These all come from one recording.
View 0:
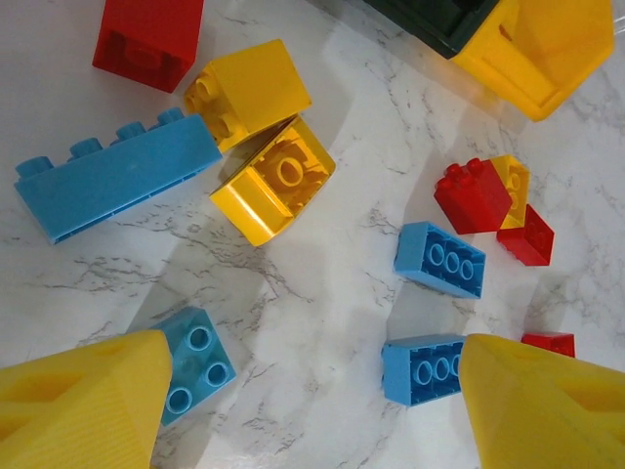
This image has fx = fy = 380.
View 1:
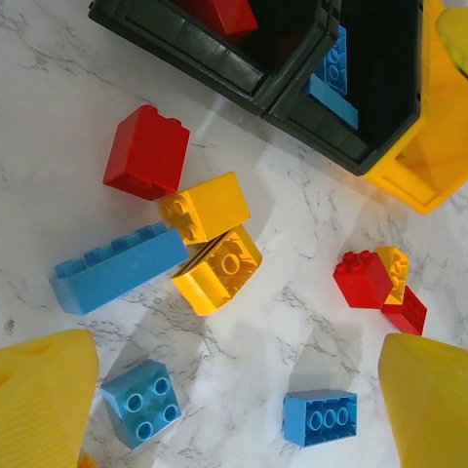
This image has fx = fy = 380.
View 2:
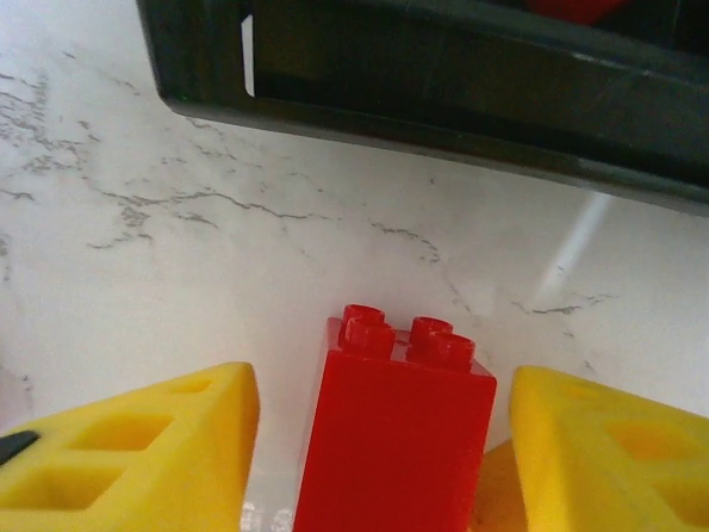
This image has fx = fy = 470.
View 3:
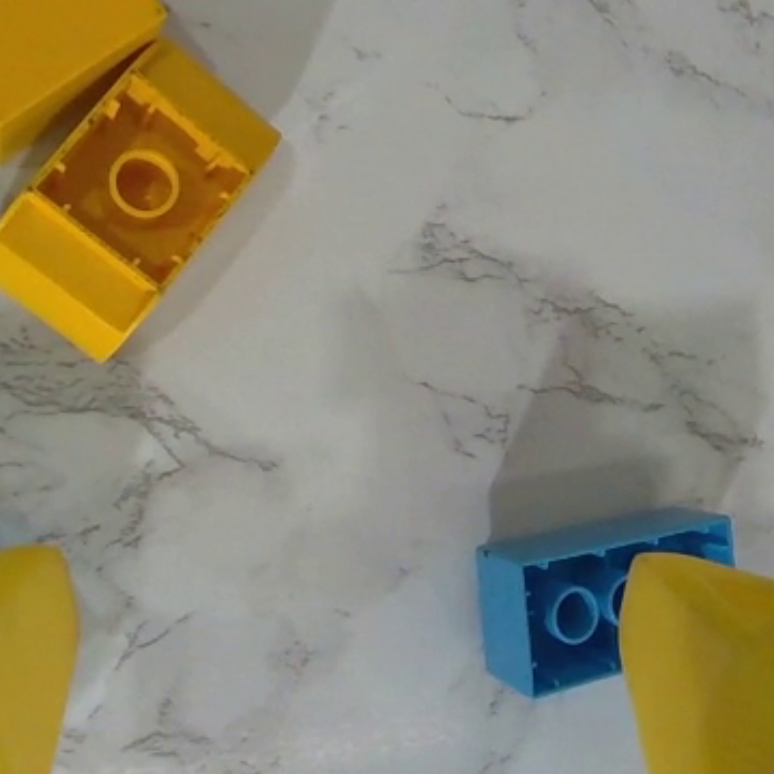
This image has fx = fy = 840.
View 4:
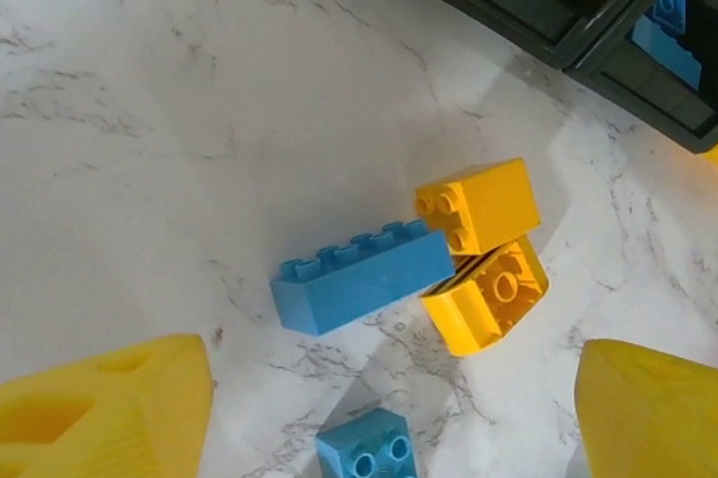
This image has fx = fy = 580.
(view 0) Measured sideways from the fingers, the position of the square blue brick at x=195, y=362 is 45mm left.
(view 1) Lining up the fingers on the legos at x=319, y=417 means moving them 59mm right and 182mm down.
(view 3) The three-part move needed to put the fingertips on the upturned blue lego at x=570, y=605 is 52mm right, 81mm down and 74mm forward.
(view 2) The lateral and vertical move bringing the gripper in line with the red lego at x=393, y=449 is 2mm right and 0mm down.
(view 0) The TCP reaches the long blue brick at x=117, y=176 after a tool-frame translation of 65mm left, 28mm up and 48mm forward.
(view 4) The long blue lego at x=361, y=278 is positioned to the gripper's left.
